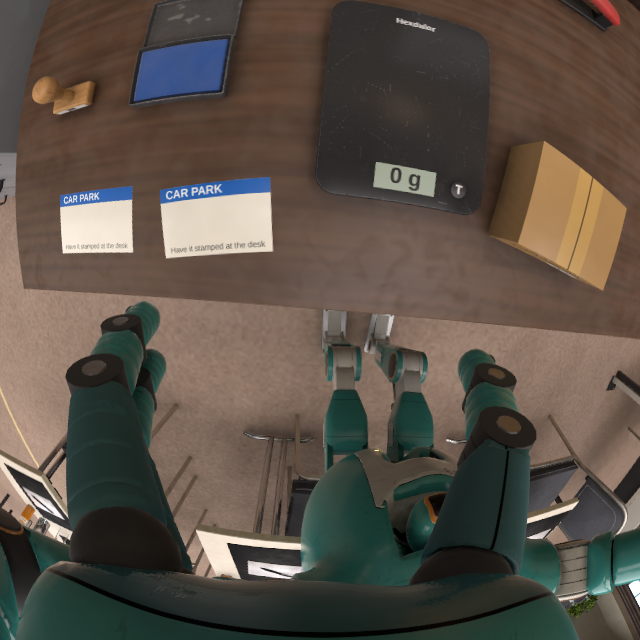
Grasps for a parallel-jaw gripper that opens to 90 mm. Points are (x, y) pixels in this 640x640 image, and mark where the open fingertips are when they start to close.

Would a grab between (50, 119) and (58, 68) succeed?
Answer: Yes

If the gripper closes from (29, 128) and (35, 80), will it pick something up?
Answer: No

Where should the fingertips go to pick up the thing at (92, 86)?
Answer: [[50, 114], [58, 72]]

